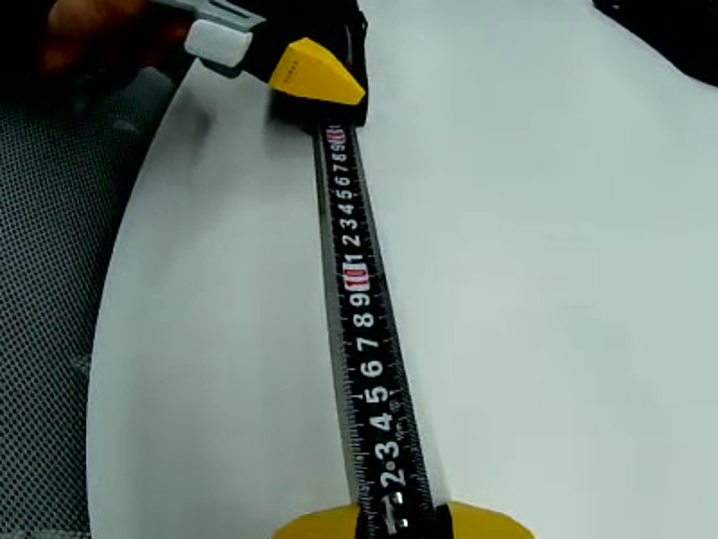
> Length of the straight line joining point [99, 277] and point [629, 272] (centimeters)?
Roughly 32 cm in a straight line.
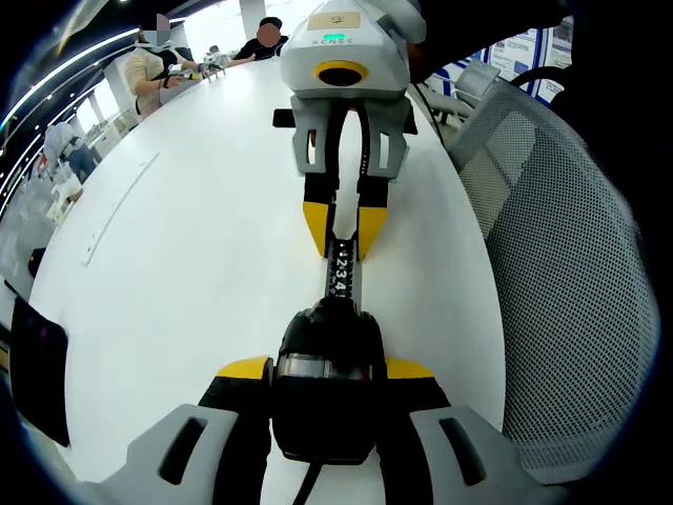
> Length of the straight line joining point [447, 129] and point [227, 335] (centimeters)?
Roughly 209 cm in a straight line.
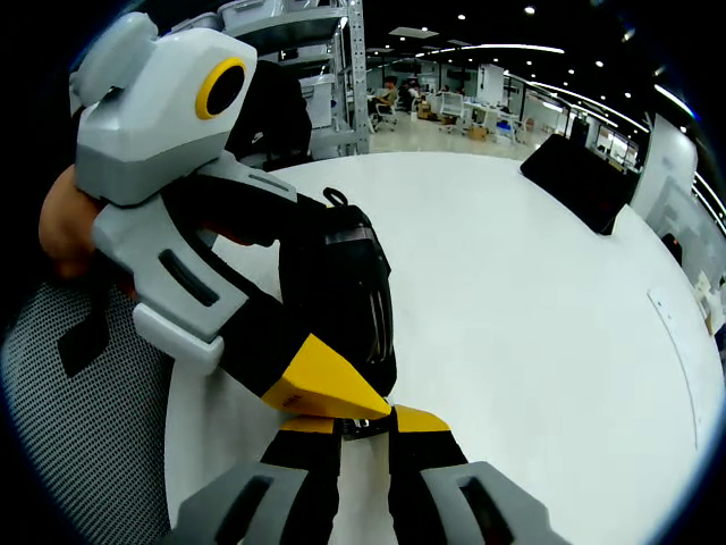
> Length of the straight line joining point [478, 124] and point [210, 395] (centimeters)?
Roughly 407 cm in a straight line.
